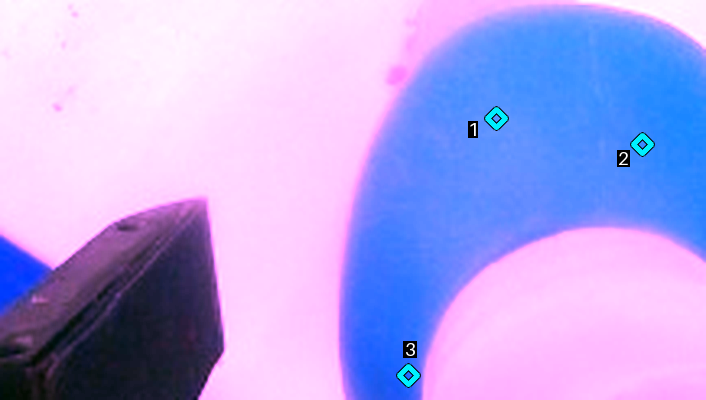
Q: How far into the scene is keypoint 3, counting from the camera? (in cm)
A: 7.1
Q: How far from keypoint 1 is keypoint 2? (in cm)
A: 1.4
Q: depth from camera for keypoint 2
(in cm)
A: 6.4
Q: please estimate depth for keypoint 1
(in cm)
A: 6.7
